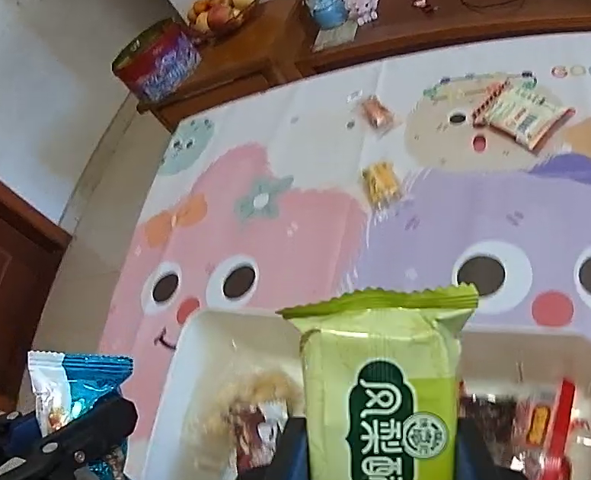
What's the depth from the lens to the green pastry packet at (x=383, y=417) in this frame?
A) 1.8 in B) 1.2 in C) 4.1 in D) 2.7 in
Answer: C
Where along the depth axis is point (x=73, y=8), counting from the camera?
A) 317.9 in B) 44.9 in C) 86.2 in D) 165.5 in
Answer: C
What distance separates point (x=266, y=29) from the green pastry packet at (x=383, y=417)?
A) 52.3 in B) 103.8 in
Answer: A
